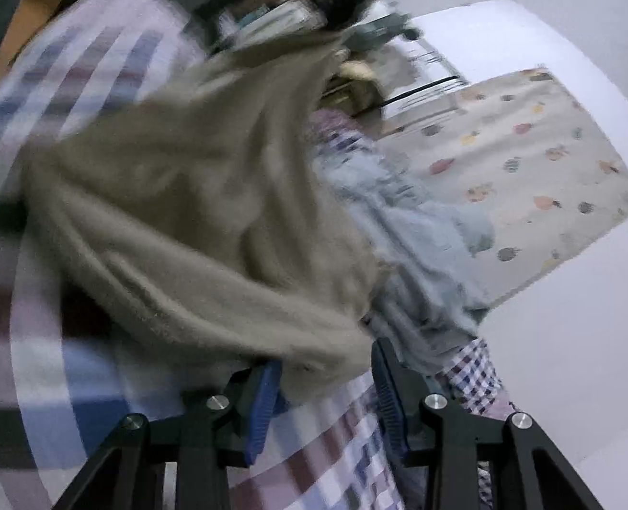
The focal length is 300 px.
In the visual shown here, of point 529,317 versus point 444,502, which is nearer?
point 444,502

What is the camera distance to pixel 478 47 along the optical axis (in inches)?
59.60

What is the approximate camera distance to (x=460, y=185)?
1.389 meters

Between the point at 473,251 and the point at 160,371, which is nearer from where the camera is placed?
the point at 160,371

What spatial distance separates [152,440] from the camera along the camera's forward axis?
2.42 inches

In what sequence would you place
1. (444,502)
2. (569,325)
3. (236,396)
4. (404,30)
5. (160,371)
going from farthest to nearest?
(404,30)
(569,325)
(160,371)
(236,396)
(444,502)

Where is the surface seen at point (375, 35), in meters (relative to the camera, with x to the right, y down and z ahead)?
(0.332, -1.268, 1.321)

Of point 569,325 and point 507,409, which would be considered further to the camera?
point 569,325

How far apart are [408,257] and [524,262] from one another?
1075mm

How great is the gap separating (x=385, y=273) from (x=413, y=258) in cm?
13.3

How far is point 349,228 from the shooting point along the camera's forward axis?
1.157ft

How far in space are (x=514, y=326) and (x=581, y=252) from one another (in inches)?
22.25

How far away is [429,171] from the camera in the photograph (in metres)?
1.467

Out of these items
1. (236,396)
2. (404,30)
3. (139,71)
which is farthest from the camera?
(404,30)

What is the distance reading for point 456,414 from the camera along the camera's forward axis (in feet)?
0.219

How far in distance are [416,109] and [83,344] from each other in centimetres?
190.0

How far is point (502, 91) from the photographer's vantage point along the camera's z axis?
1382 millimetres

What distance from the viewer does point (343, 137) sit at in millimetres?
1025

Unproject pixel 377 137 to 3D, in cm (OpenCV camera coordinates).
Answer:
(36.8, -70.5, 162.9)

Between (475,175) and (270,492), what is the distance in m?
1.631

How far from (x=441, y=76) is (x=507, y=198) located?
91.4 centimetres

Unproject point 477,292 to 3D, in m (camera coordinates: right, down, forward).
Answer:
(0.394, 0.088, 0.629)

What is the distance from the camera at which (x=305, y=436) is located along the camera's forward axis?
156mm
